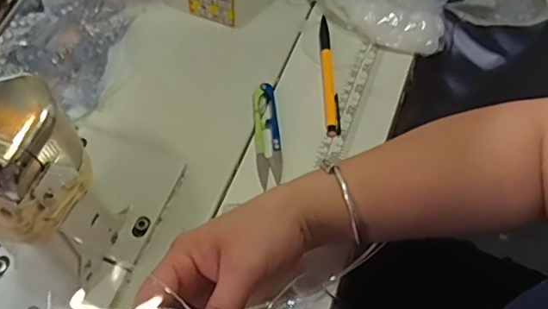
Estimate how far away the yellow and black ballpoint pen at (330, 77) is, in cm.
51.7
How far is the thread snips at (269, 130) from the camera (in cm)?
48.5
